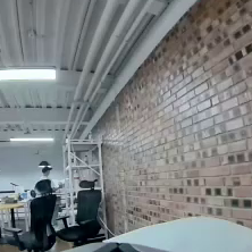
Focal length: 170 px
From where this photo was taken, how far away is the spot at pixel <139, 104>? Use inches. 74.1 inches.
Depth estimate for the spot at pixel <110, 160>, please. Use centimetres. 263.3 centimetres.
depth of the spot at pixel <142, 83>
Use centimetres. 184.5 centimetres.
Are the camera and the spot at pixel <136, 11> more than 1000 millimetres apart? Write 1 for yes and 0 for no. 1
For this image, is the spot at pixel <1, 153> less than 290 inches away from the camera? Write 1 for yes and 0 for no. 1
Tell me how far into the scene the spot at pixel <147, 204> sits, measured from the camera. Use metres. 1.589 metres.
